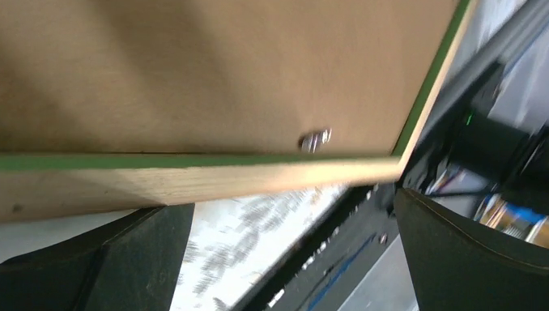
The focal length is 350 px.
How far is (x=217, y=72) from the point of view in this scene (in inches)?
5.31

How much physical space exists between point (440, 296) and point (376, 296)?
1.184 ft

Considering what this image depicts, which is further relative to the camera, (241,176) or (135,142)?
(241,176)

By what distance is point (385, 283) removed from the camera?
0.434 metres

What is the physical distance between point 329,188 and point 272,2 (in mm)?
137

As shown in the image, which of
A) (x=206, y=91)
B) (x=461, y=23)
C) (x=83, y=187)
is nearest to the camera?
(x=83, y=187)

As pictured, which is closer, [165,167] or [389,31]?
[165,167]

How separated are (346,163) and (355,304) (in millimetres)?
240

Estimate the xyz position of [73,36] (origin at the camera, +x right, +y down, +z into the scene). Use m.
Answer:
(-0.056, -0.033, 0.100)

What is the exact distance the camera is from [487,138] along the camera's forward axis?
310 mm

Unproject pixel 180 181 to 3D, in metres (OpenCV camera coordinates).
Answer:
(-0.035, 0.010, 0.135)

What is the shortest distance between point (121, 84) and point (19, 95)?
0.026 m

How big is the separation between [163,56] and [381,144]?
0.569ft

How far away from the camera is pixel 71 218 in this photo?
0.127 m

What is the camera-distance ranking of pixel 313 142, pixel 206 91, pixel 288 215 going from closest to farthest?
pixel 206 91, pixel 313 142, pixel 288 215

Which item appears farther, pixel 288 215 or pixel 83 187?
pixel 288 215

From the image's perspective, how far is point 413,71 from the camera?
0.761 feet

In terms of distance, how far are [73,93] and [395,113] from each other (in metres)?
0.198

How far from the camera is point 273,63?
151 mm

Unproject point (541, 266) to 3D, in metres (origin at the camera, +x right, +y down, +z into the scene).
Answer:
(0.049, 0.020, 0.060)

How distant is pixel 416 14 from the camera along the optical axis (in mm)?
204

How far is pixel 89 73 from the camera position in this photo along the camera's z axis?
0.107 meters

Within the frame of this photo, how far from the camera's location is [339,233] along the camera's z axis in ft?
0.916
